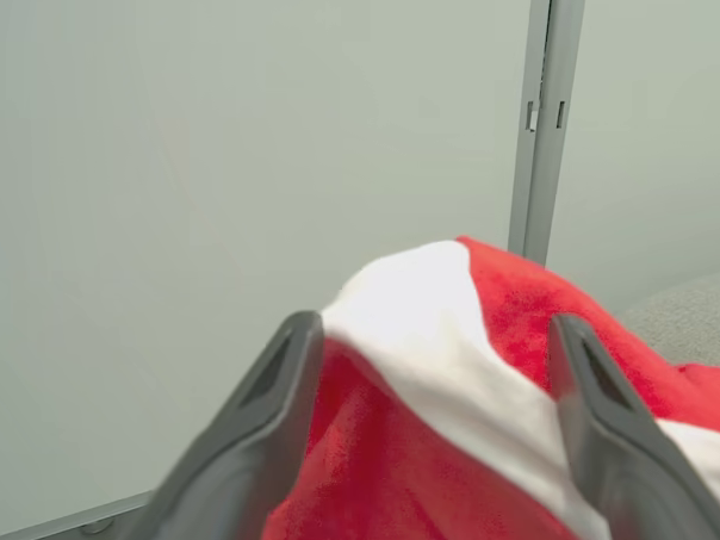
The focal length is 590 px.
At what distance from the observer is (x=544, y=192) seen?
2.592ft

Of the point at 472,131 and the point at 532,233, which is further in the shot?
the point at 532,233

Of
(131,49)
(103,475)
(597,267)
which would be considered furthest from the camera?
(597,267)

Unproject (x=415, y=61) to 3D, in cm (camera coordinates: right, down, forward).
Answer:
(6.2, -22.6, 63.9)

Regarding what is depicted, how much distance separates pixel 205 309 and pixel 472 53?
1.353ft

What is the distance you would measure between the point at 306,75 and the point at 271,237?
0.565ft

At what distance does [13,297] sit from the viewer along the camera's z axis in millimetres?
567

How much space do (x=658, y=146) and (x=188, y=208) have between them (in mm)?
670

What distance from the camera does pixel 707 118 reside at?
859 mm

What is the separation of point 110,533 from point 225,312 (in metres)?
0.331

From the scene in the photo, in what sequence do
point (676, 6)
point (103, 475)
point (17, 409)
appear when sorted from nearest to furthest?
point (17, 409) → point (103, 475) → point (676, 6)

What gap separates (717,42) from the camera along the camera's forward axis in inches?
31.64

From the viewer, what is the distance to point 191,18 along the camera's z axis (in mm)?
540

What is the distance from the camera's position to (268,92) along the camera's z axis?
592 millimetres

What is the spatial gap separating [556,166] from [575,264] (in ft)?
0.550

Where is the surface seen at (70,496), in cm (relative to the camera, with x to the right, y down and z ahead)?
(-32.3, 25.5, 66.8)

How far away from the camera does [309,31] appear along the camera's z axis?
0.585 m

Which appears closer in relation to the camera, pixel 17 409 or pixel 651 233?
pixel 17 409

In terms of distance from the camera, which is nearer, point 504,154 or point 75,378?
point 75,378

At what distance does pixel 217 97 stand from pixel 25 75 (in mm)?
155

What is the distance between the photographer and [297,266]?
675 mm

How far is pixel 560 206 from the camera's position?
2.667ft

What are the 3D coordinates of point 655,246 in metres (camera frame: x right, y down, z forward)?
(0.491, -0.041, 0.928)
